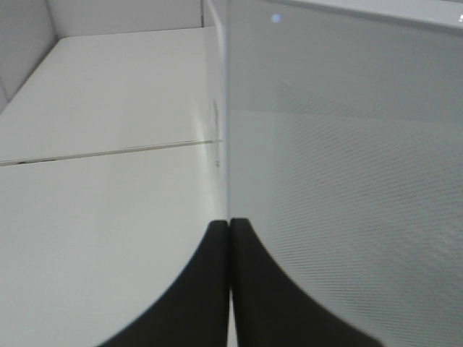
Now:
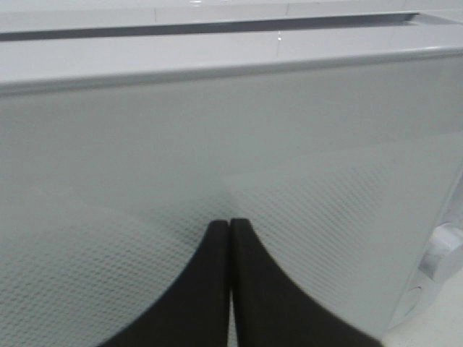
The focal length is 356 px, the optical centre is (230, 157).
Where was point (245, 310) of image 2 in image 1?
on the gripper
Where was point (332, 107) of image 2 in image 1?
out of view
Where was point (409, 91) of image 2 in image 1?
out of view
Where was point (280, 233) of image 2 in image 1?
out of view
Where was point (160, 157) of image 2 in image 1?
out of view
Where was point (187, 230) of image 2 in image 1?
out of view
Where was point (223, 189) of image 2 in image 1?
out of view
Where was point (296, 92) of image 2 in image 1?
out of view
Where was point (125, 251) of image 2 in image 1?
out of view
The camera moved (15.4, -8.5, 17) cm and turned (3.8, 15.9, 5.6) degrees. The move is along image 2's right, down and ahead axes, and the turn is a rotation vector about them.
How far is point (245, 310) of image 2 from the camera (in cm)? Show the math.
Match in image 1: it moves with the camera, so can't triangulate
Depth by eye ≈ 7.1 cm
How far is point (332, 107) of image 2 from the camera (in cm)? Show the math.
Match in image 1: out of view, so can't triangulate
Depth by eye ≈ 12.1 cm
